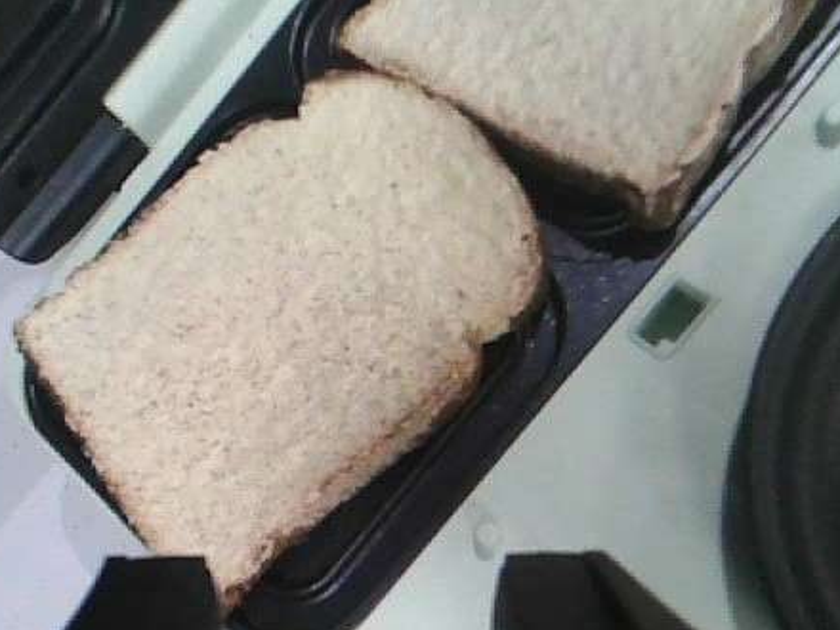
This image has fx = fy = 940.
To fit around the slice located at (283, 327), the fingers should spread 0.136m.
